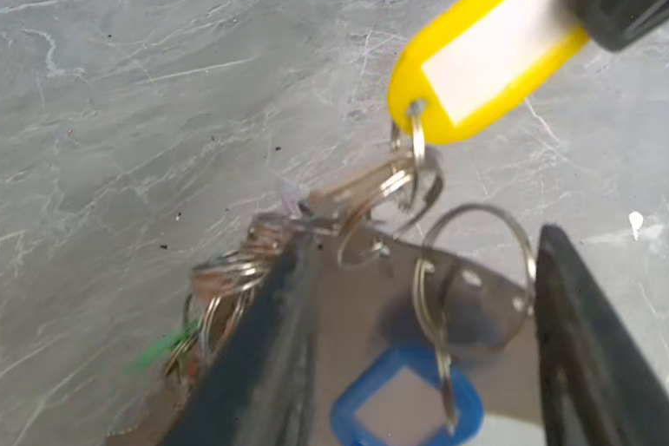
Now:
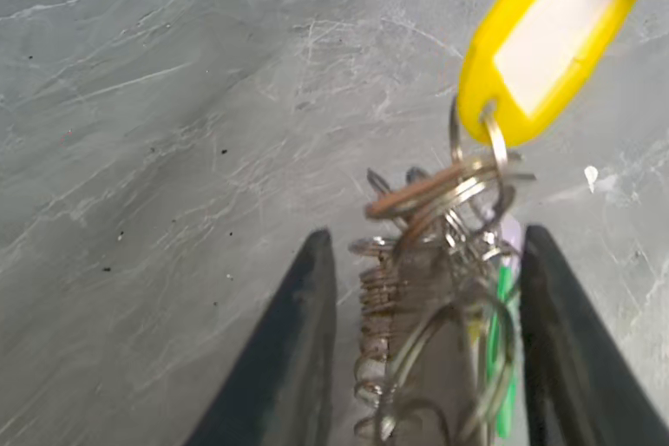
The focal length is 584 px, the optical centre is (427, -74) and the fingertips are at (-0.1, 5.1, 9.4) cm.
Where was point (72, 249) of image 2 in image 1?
[134, 223]
